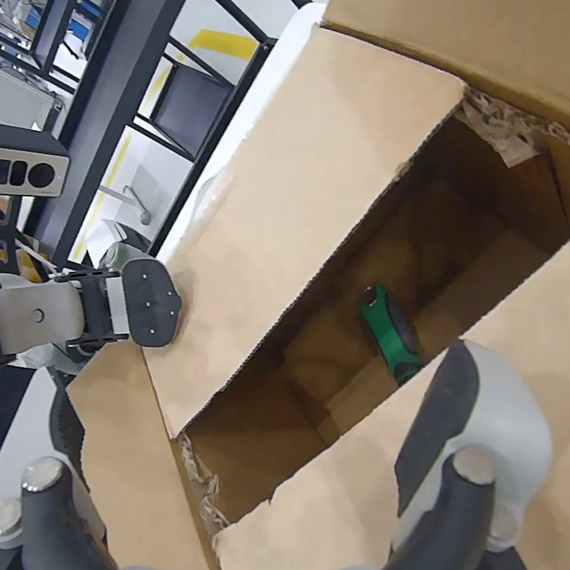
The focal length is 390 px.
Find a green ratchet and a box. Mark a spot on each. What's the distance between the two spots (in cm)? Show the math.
Green ratchet: pixel (384, 318), depth: about 29.6 cm
Box: pixel (472, 84), depth: about 14.4 cm
Offset in the image plane: about 9.0 cm
Depth offset = 29.6 - 14.4 = 15.2 cm
Total distance = sqrt(offset in the image plane^2 + depth offset^2) = sqrt(9.0^2 + 15.2^2) = 17.7 cm
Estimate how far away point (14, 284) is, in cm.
24.9
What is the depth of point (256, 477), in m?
0.254
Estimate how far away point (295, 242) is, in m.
0.194
